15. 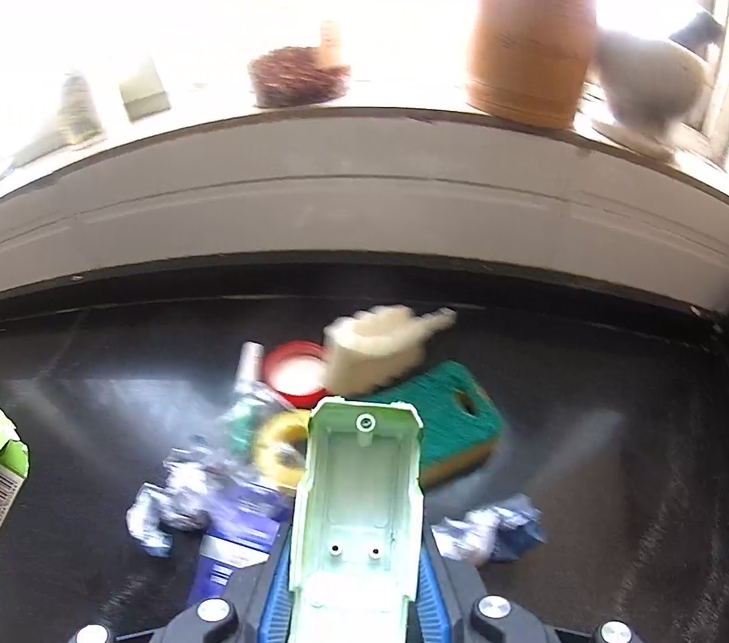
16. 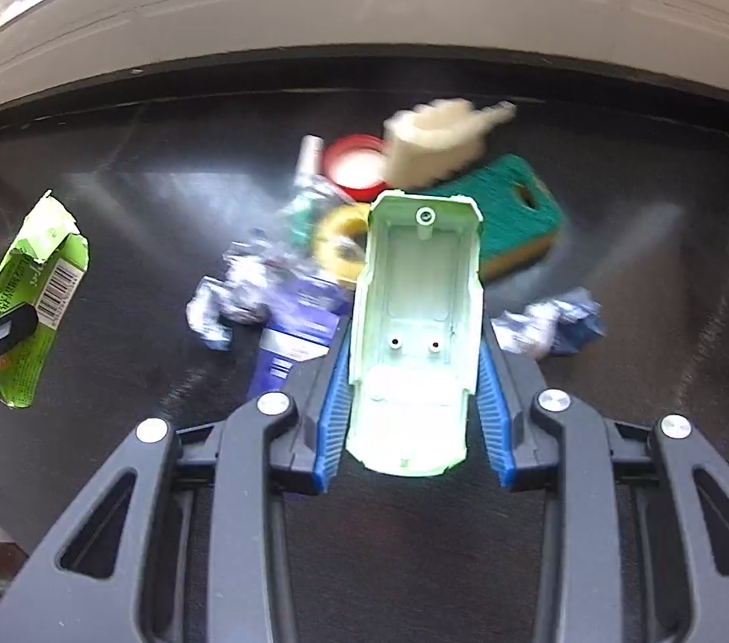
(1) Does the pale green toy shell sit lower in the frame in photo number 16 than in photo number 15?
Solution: no
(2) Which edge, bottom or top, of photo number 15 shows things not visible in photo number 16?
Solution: top
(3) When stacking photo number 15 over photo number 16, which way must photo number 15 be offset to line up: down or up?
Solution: up
